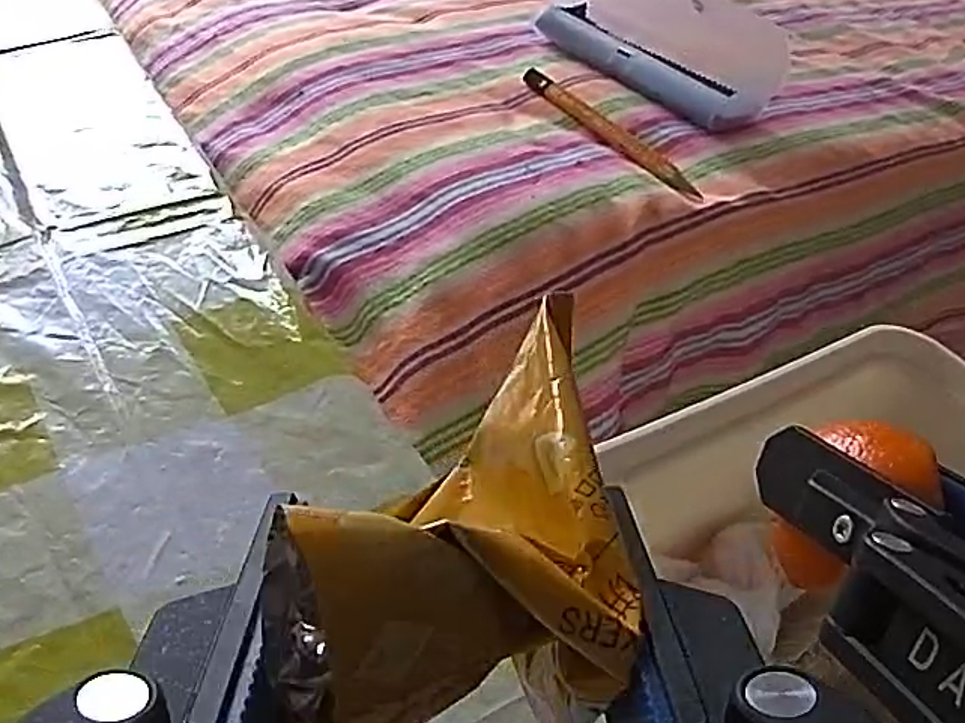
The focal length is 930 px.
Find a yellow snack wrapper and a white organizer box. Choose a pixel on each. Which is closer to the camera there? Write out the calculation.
Yellow snack wrapper: at (496, 564), depth ≈ 9.7 cm
White organizer box: at (680, 469), depth ≈ 29.7 cm
Depths: 9.7 < 29.7
Closer to the camera: yellow snack wrapper
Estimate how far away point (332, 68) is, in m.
0.520
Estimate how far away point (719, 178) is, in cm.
44.5
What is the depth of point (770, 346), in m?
0.461
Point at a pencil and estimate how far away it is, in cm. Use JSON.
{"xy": [605, 130], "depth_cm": 46.3}
